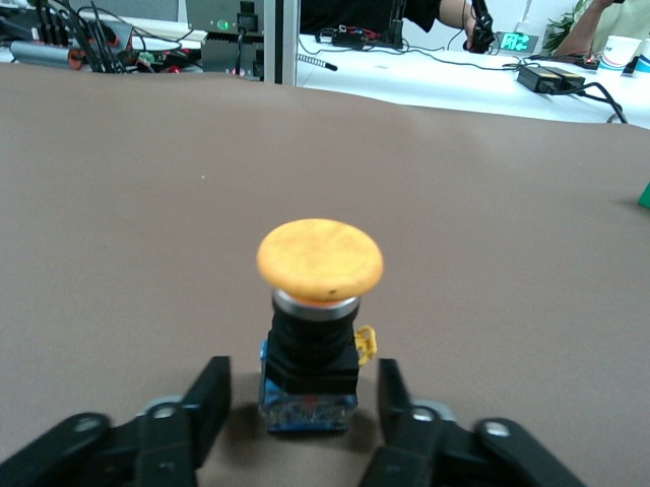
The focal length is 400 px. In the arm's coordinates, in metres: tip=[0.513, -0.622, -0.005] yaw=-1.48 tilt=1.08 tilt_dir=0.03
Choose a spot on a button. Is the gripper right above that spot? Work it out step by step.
Button: at (320, 266)
Where the gripper would land: (303, 396)
Error right in the image ~ 0.002 m
Error up in the image ~ -0.012 m, ignoring height (the point only appears above the landing spot because of the viewpoint)
Image right, in the arm's axes = (cos(yaw), sin(yaw)) = (cos(-1.48), sin(-1.48)) = (0.091, -0.996)
Image up, in the arm's axes = (-sin(yaw), cos(yaw)) = (0.996, 0.091)
Move = error right * image right + error up * image up = 0.002 * (0.091, -0.996) + (-0.012) * (0.996, 0.091) = (-0.012, -0.003) m
New position = tip + move = (0.513, -0.622) + (-0.012, -0.003) = (0.501, -0.625) m
Length of the move = sqrt((-0.012)**2 + (-0.003)**2) = 0.012 m
Lined up (within 0.02 m)? 0.012 < 0.02, so yes
